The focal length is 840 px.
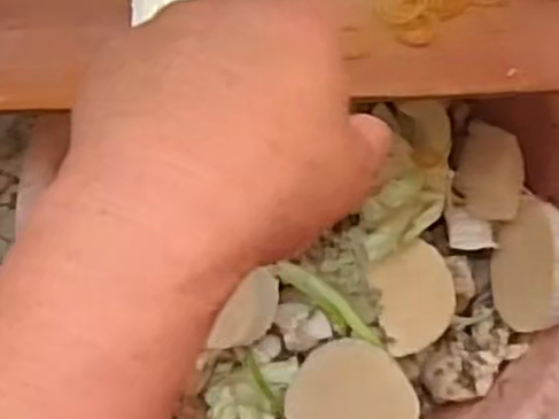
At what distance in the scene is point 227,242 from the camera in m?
0.212

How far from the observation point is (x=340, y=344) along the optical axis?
1.945ft

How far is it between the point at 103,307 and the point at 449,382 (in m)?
0.442

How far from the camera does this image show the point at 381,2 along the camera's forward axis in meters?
0.461

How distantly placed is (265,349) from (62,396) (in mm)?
442

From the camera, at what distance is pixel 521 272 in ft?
1.965

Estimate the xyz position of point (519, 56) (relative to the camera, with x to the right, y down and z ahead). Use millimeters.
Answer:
(127, -82, 460)

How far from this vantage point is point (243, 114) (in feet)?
0.729

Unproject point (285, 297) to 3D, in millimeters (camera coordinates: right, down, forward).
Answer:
(3, 64, 616)

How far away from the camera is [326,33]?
250mm

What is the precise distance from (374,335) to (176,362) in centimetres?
41.2

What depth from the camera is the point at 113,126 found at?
22.3 centimetres

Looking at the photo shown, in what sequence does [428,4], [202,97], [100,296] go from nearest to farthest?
[100,296] → [202,97] → [428,4]

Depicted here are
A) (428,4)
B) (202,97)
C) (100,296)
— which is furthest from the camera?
(428,4)

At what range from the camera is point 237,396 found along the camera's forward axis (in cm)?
60.0

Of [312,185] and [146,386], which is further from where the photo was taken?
[312,185]

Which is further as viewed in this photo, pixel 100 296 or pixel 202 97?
pixel 202 97

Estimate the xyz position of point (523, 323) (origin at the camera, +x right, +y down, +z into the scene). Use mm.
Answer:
(165, 77, 594)

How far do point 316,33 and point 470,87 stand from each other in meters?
0.232

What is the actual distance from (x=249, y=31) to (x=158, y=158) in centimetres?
5.2

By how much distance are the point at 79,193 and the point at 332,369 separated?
1.335 feet

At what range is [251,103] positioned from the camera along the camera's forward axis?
0.225 meters
